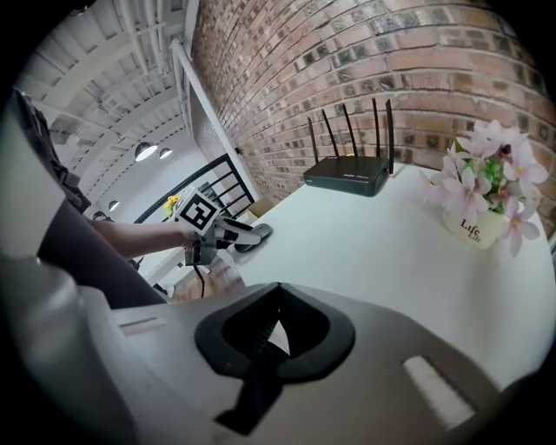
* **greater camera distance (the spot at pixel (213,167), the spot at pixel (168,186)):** the spot at pixel (168,186)
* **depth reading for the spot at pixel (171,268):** 0.5 metres
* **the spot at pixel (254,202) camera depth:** 1.6 metres
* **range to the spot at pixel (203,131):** 2.3 metres
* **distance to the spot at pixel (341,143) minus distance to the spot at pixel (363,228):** 0.3 metres
